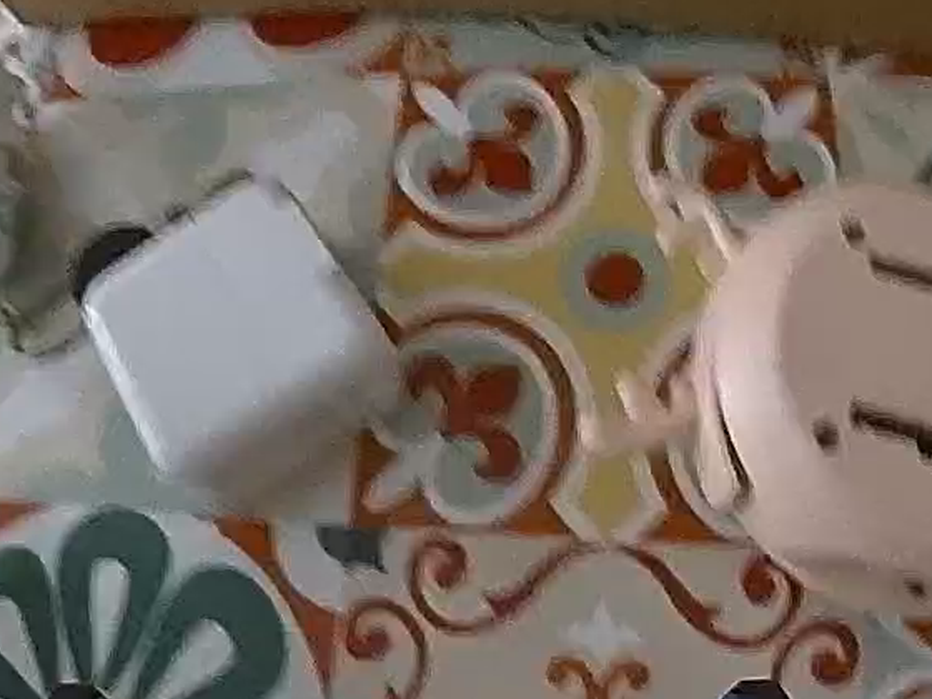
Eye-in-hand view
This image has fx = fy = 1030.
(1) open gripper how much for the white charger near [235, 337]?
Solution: About 1.7 in
